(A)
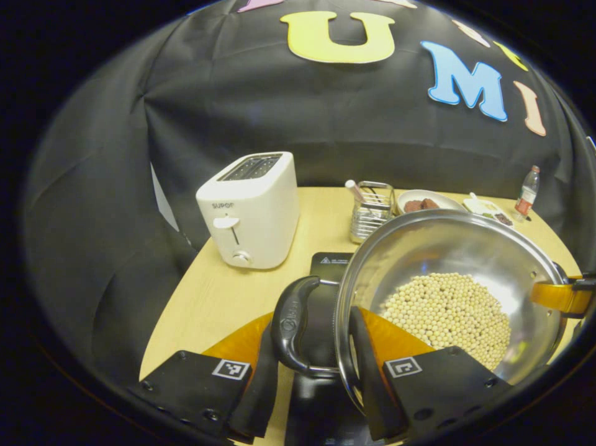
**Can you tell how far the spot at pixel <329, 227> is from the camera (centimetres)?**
47.8

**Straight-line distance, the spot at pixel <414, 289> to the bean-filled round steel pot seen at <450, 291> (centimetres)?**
5.6

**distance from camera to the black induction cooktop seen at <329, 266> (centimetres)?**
30.7

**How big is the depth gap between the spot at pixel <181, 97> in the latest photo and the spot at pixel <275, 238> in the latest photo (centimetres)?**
10.2

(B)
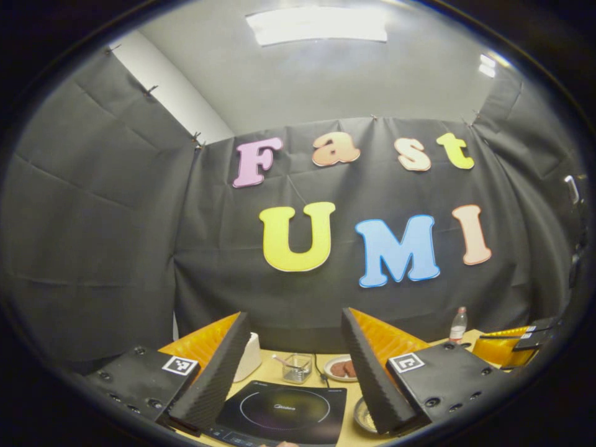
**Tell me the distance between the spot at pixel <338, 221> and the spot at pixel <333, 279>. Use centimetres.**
29.4

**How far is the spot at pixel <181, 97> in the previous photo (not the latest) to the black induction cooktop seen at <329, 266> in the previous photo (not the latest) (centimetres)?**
72.4

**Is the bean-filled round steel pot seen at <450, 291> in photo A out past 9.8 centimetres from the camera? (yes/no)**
Yes.

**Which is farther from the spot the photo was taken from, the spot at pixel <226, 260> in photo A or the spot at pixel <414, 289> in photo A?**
spot at pixel <226, 260> in photo A

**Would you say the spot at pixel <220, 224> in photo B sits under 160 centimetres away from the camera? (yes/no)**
Yes.

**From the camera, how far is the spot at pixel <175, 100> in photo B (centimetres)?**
150.0

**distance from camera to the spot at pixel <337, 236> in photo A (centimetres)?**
45.0

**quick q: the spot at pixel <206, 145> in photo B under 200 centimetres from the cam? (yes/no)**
Yes.

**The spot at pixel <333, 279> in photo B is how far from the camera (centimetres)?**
81.2

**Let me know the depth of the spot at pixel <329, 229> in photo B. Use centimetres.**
88.7

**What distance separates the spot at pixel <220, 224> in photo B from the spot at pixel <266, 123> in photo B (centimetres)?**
221.1

